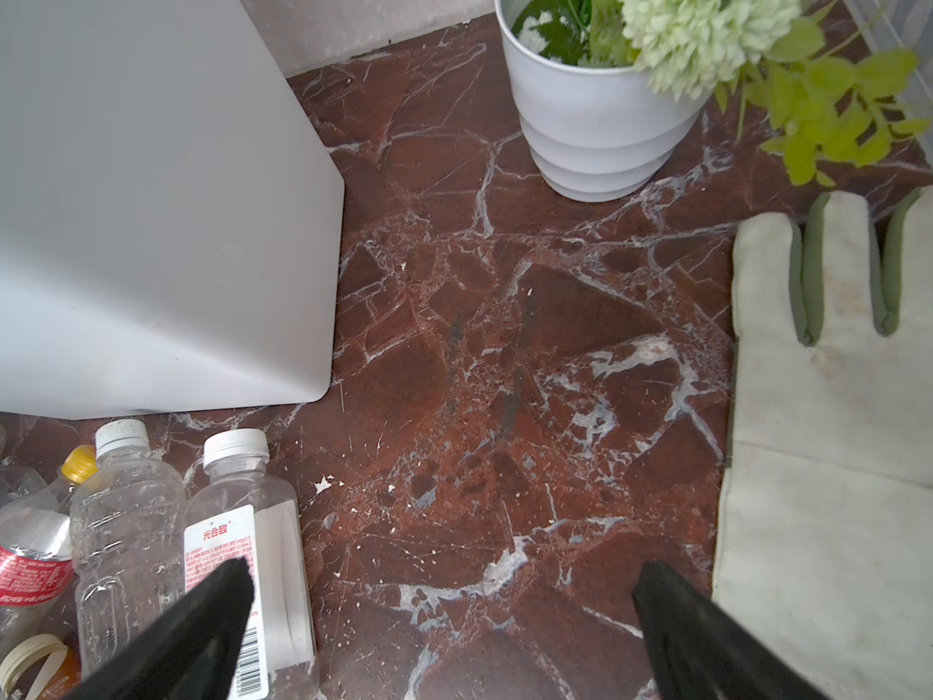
For horizontal centring in the image, the white work glove has to move to the left.
The answer for where the potted plant is vertically in the image relative to the white work glove is up.
Toward the white work glove, the white cap seen at (245, 441) must move in the image in this vertical direction: down.
For the potted plant to be centred across the width of the image, it must move to the left.
To place the potted plant at the white cap seen at (245, 441), the robot would have to move it horizontally to the left in the image.
the potted plant is the destination; in depth from the camera, the white cap seen at (245, 441) goes closer
